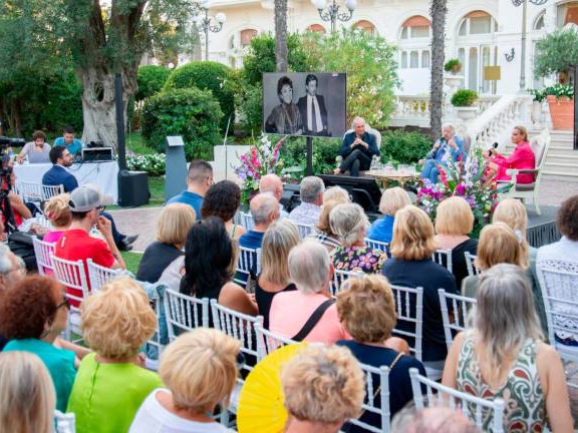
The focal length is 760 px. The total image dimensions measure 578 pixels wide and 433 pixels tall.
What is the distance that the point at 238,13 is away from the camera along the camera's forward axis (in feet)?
123

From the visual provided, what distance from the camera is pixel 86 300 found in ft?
10.5

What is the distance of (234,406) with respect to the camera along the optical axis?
3.99 m

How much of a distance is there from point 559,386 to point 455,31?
93.9 feet

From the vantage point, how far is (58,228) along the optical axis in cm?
585

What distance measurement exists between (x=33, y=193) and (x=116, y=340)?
7.93m

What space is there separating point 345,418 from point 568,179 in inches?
642

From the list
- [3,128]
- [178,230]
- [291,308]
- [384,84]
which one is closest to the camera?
[291,308]

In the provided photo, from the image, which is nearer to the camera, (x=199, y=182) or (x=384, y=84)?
(x=199, y=182)

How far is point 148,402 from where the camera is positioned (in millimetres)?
2718

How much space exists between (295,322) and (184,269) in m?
1.29

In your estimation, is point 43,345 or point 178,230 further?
point 178,230

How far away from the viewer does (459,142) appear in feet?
37.7

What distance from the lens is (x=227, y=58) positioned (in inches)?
1432

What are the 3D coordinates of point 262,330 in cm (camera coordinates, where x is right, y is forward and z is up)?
(-12, 347, -52)

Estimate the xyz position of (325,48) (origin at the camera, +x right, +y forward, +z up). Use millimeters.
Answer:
(1046, 21524, 4795)

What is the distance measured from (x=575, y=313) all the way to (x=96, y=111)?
16.2 meters

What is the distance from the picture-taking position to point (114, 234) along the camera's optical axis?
9085mm

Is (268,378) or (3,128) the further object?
(3,128)

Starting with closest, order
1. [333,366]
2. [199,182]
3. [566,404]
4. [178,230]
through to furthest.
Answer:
[333,366] → [566,404] → [178,230] → [199,182]

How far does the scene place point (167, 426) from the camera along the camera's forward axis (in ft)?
8.56

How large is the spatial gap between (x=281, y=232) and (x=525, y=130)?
8.33 m

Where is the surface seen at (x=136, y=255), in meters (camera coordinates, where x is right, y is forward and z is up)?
(-1.88, 9.44, -0.48)
